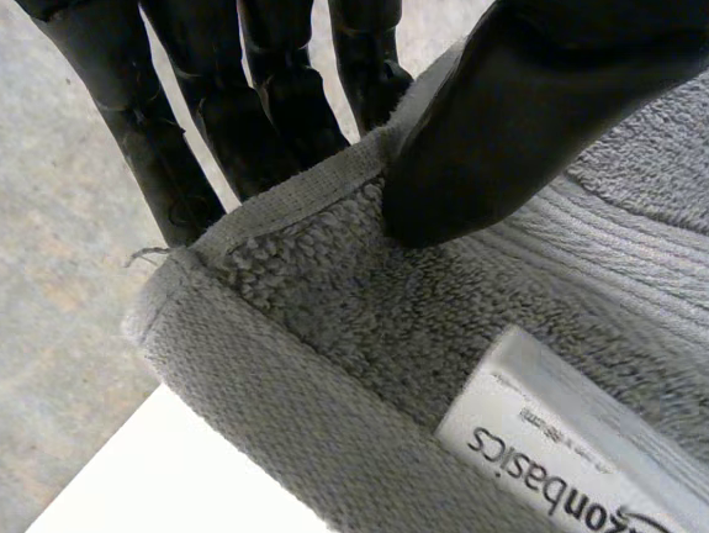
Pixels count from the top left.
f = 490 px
sensor-to-pixel (6, 84) distance: 50.3 centimeters.
range pixel (6, 84) to pixel (126, 490): 43.4 centimeters.
distance from camera to pixel (110, 521): 38.2 centimeters.
pixel (114, 202) z distance from camera: 55.5 centimeters.
camera-to-pixel (35, 119) distance: 51.6 centimeters.
pixel (421, 48) observed depth: 77.6 centimeters.
camera depth of pixel (83, 237): 54.0 centimeters.
